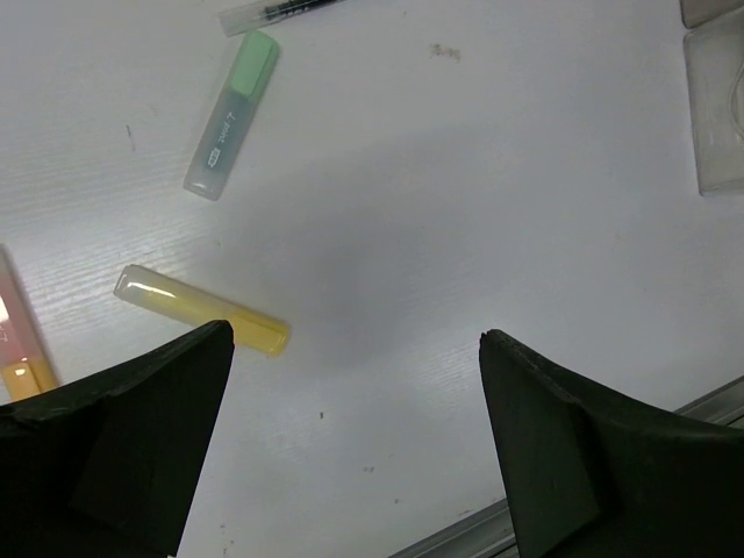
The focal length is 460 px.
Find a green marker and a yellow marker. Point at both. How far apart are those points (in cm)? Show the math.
Green marker: at (233, 113), depth ≈ 31.4 cm
Yellow marker: at (200, 307), depth ≈ 31.2 cm
Difference in the image plane ≈ 13.6 cm
Depth difference = 31.4 - 31.2 = 0.2 cm
Total distance = √(difference in the image plane² + depth difference²) = √(13.6² + 0.2²) = 13.6 cm
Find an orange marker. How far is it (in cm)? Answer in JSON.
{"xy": [21, 343], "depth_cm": 28.4}
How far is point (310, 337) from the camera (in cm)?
34.6
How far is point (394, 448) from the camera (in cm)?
37.6
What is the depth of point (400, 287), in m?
0.364
